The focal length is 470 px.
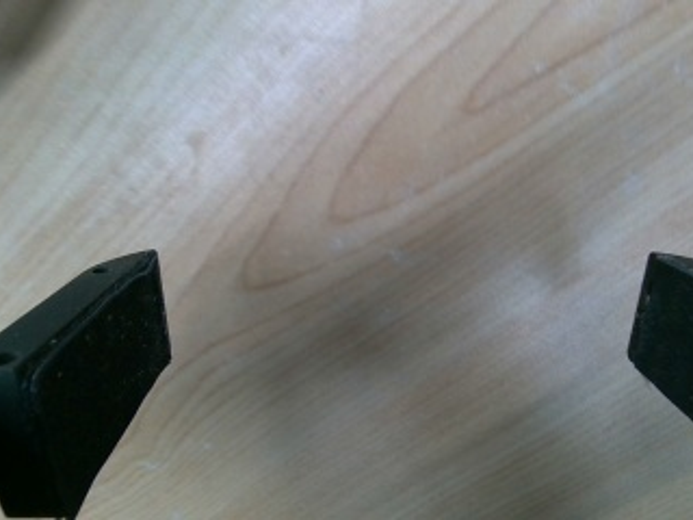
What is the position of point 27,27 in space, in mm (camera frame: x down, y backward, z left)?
(-54, -109, 74)

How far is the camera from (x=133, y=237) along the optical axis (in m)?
0.12

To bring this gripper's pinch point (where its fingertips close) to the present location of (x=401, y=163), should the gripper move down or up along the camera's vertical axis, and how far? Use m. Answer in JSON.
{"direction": "up", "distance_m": 0.024}

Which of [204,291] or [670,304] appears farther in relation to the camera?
[204,291]

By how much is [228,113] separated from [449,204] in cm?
5.6

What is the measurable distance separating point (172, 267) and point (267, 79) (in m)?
0.05

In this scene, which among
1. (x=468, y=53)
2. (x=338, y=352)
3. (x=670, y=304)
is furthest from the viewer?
(x=338, y=352)

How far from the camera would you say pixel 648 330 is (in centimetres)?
8.4

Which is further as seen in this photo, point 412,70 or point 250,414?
point 250,414

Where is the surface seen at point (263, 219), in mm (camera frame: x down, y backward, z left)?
(-10, -114, 20)

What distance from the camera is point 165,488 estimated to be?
139 millimetres

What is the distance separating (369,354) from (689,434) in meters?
0.08

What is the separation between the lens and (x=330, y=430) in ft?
0.42

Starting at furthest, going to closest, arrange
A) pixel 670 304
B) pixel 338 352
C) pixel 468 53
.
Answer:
pixel 338 352 > pixel 468 53 > pixel 670 304

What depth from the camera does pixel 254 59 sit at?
10.6 centimetres

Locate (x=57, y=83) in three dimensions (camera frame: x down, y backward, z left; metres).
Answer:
(-0.042, -0.111, 0.069)

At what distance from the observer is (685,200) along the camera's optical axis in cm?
10.4

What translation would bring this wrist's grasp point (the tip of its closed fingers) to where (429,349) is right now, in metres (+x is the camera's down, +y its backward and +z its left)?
(0.021, -0.008, -0.011)

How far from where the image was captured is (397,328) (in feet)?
0.39

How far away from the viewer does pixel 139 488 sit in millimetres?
140

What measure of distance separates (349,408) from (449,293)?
41mm

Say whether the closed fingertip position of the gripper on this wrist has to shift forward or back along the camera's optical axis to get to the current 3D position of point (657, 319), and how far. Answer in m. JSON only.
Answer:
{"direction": "back", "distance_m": 0.030}

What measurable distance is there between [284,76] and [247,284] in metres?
0.05

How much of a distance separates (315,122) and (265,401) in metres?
0.07

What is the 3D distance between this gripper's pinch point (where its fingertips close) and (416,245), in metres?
0.008

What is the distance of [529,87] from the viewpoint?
4.01 inches

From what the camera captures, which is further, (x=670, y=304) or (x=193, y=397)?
(x=193, y=397)
